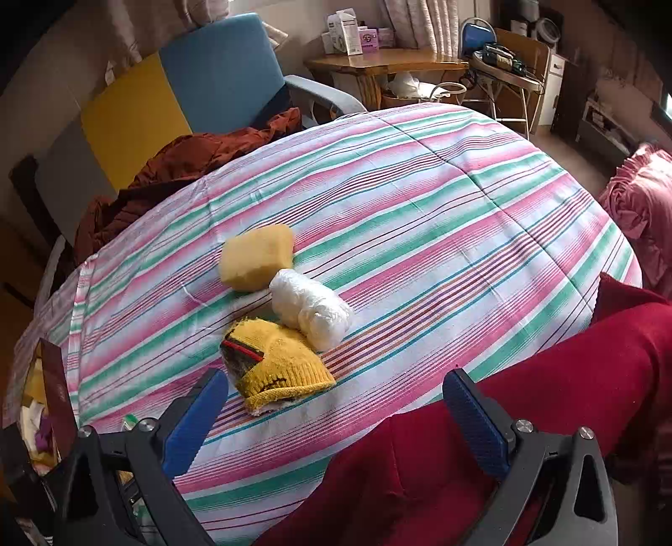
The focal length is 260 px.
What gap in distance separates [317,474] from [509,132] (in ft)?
1.989

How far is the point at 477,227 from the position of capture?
0.247m

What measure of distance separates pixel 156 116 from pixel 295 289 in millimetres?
941

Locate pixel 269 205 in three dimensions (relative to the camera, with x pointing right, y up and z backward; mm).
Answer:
(-85, 116, -316)

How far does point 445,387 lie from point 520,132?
2008 mm

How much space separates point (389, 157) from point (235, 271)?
26.5cm

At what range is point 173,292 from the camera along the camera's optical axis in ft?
0.898

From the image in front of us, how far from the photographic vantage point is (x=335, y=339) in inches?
7.33

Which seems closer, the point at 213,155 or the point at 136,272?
the point at 136,272

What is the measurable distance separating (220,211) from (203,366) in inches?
8.64

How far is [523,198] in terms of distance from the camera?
0.850ft

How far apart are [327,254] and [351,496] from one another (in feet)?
0.702

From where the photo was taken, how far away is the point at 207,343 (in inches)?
9.11

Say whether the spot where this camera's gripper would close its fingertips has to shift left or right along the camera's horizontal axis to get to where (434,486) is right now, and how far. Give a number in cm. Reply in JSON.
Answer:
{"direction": "right", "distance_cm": 4.5}

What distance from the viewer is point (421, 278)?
0.228 m

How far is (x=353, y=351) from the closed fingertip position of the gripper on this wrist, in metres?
0.078

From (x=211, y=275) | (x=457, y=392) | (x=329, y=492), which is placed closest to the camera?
(x=457, y=392)

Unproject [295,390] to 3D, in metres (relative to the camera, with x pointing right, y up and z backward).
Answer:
(-0.027, -0.066, -0.167)

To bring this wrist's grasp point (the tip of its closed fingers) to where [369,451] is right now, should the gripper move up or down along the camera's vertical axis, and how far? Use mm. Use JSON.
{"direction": "down", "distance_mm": 48}

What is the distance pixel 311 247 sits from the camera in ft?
0.878

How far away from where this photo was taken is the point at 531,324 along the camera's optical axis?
184 mm

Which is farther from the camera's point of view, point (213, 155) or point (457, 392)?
point (213, 155)

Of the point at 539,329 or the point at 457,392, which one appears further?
the point at 539,329

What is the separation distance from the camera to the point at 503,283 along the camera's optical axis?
0.685 ft

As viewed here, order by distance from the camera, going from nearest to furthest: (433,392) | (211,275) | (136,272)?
(433,392)
(211,275)
(136,272)

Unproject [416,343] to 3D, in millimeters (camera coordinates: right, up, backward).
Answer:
(66, -40, -199)

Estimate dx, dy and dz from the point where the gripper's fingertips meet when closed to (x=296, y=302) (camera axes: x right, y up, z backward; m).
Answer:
(-0.031, 0.030, -0.067)
